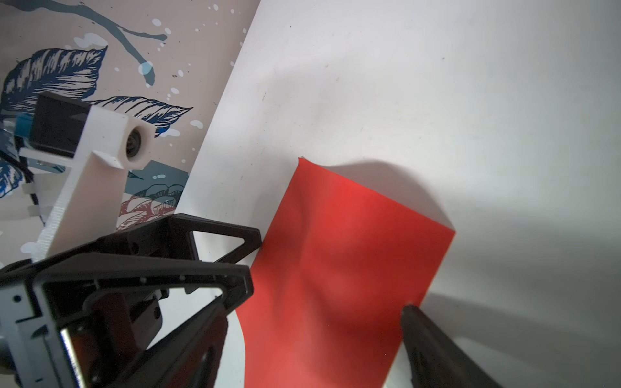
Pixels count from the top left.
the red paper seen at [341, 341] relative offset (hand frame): 1.5 centimeters right / 2.8 centimeters down / 0.7 centimeters forward
